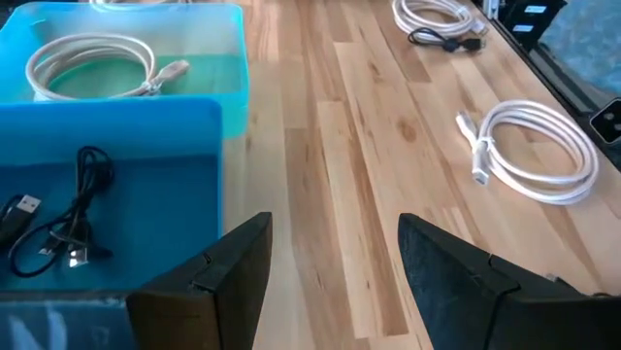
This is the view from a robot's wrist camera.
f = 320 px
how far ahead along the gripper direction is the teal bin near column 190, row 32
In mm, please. About 370 millimeters.
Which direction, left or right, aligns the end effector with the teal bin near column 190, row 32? Left.
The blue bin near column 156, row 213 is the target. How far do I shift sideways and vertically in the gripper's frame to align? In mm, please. Left: 157 millimeters and down: 77 millimeters.
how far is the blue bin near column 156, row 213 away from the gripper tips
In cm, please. About 24 centimeters.
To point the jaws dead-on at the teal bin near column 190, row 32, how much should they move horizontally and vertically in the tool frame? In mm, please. Left: 178 millimeters and up: 96 millimeters.
